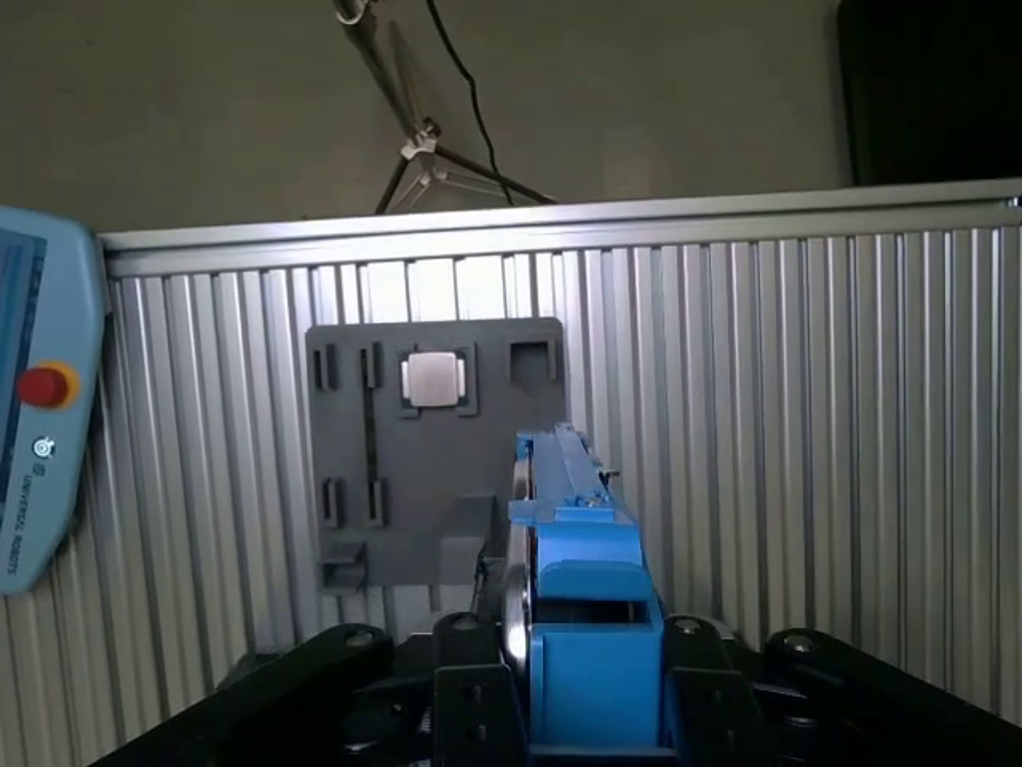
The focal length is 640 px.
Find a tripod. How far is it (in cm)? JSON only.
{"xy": [425, 151], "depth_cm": 99.3}
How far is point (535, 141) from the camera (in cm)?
131.0
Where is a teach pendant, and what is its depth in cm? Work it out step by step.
Position in the image: (42, 425)
Edge pixels: (52, 216), (52, 558)
Span in pixels = 558 - 216 = 342 px
True span ≈ 26.3 cm
Depth = focal length · true span / span in pixels = 640 · 26.3 / 342 = 49.2 cm
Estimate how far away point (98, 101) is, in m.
1.323
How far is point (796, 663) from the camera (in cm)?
11.1
